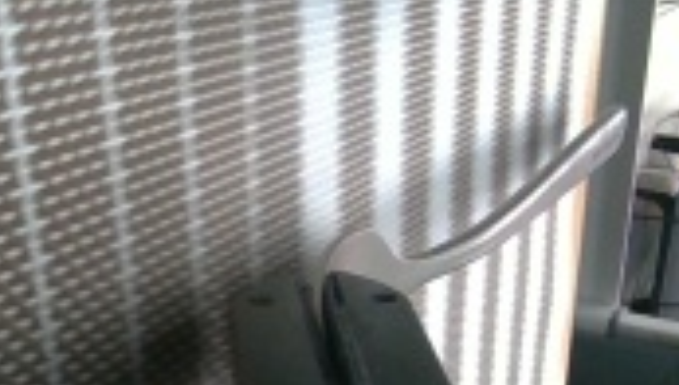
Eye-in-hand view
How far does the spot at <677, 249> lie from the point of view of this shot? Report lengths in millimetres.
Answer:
2277
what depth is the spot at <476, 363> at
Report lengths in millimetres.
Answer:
196
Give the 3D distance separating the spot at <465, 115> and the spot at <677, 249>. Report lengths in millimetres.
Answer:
2268
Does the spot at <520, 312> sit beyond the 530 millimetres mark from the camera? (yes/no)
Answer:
No.
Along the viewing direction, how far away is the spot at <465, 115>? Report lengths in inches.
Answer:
6.7
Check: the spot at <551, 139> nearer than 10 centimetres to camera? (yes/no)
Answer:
No.
